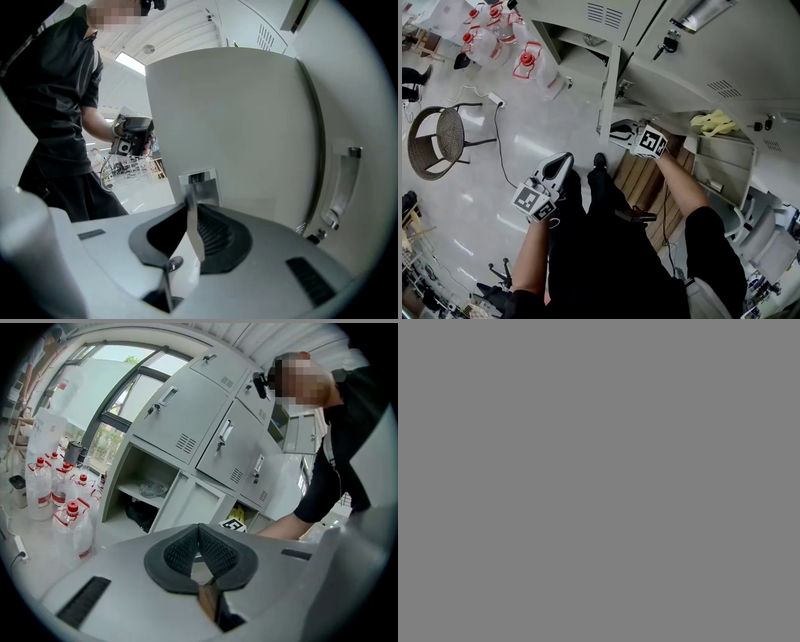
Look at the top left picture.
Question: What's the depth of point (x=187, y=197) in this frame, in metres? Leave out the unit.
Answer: 0.103

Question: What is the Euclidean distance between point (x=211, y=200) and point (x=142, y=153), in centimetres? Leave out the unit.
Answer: 21.0

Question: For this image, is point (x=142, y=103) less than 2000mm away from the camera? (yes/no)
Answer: No

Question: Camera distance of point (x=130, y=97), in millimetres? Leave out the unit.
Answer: 2396

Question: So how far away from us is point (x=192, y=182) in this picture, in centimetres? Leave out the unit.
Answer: 10.1

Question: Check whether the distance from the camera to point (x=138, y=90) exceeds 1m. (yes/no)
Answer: Yes

